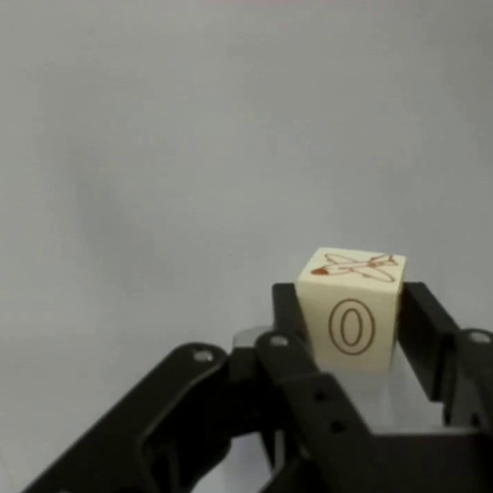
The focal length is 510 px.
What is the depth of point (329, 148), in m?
0.21
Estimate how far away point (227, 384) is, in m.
0.12
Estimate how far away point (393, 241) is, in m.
0.25
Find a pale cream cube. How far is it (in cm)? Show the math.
Pixel: (352, 271)
Edge pixels: (338, 368), (352, 250)
Size in pixels = √((352 − 338)² + (368 − 250)²) = 119 px
Physical size ≈ 4.0 cm
Depth = focal length × physical size ÷ size in pixels = 510 × 4.0 ÷ 119 = 17.1 cm
